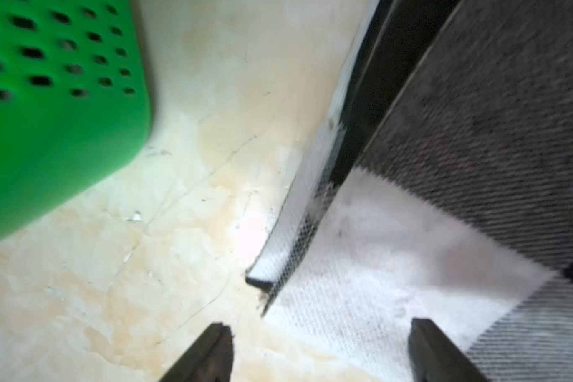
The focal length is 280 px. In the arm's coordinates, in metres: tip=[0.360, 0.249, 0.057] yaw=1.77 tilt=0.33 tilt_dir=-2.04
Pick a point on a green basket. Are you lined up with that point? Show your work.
Green basket: pixel (32, 110)
Spot straight below the gripper: (341, 268)
Error right in the picture ≈ -0.088 m
Error up in the picture ≈ 0.071 m
Picture right, in the arm's axes = (cos(yaw), sin(yaw)) = (cos(1.77), sin(1.77)) = (-0.198, 0.980)
Picture up, in the arm's axes = (-sin(yaw), cos(yaw)) = (-0.980, -0.198)
Move = error right × picture right + error up × picture up = -0.088 × (-0.198, 0.980) + 0.071 × (-0.980, -0.198) = (-0.052, -0.100) m
Target = tip + move = (0.360, 0.249) + (-0.052, -0.100) = (0.308, 0.149) m
Length of the move = √((-0.052)² + (-0.100)²) = 0.113 m
Lined up (within 0.02 m)? 0.113 ≥ 0.02, so no
